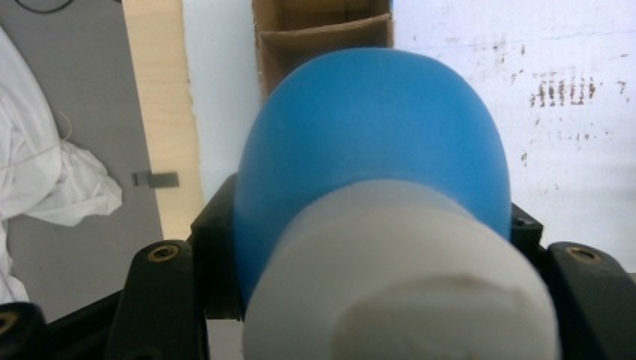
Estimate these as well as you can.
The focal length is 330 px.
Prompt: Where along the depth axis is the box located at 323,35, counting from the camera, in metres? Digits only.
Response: 0.241

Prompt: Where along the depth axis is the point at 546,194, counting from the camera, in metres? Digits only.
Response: 0.412

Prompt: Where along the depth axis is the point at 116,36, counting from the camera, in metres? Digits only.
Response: 1.086

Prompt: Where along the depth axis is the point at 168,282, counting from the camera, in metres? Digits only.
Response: 0.074

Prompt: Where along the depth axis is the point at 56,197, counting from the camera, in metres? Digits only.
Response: 1.164

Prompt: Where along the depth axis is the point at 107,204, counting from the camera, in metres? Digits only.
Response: 1.194

